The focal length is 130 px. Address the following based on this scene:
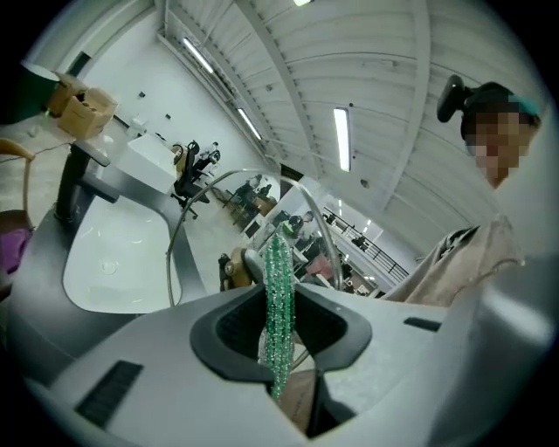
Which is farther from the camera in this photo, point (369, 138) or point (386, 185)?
point (386, 185)

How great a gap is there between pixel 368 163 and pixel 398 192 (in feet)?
2.651

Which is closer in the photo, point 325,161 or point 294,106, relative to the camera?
point 294,106

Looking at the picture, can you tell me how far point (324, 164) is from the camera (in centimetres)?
336.3

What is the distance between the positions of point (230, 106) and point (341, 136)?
158.07 inches

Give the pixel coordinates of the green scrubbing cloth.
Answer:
[280, 296]

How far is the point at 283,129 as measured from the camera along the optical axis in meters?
3.301

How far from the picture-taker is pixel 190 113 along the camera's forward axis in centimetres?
303.0

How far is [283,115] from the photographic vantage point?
2738 millimetres

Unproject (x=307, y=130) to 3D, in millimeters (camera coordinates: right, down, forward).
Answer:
(652, -1956, 2458)

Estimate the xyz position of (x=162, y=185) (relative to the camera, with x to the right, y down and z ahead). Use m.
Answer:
(-1.494, -0.469, 1.364)

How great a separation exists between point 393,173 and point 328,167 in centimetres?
177.5

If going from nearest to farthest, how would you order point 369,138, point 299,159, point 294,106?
1. point 369,138
2. point 294,106
3. point 299,159

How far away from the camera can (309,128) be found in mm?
2459

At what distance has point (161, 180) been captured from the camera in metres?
1.316

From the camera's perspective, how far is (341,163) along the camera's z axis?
87.16 inches

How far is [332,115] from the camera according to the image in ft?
5.901

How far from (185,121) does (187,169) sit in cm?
321.4
